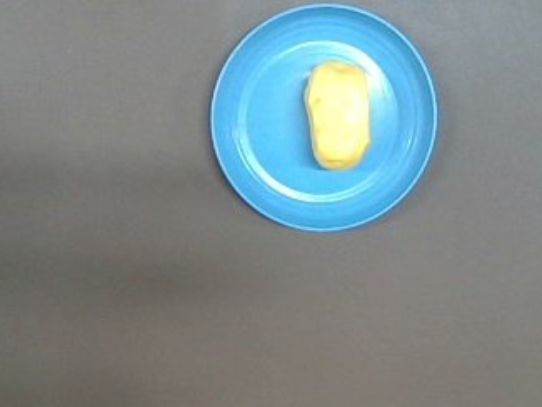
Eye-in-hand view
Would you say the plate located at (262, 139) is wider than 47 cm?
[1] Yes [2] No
[2]
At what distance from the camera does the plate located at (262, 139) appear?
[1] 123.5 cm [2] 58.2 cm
[2]
